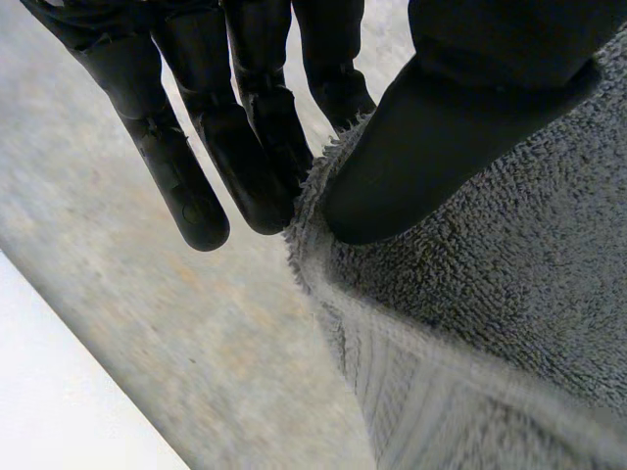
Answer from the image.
**Question:** is point [88, 224] closer than 10 inches to the camera
1. Yes
2. No
**Answer:** 2

**Question:** Need depth of point [137, 258] from the camera.
1. 41.9 inches
2. 29.0 inches
3. 60.5 inches
**Answer:** 2

**Question:** I want to know how far point [16, 267] is from the camera.
1. 53.8 inches
2. 29.0 inches
**Answer:** 2

**Question:** What distance separates point [46, 197] from the camera?
1. 54.0 inches
2. 30.3 inches
3. 96.3 inches
**Answer:** 2

**Question:** Camera distance of point [286, 374]?
1. 27.2 inches
2. 52.4 inches
**Answer:** 1

**Question:** what's the real distance point [16, 267] to point [137, 258]
1. 2.6 inches
2. 5.0 inches
3. 9.3 inches
4. 17.6 inches
**Answer:** 3

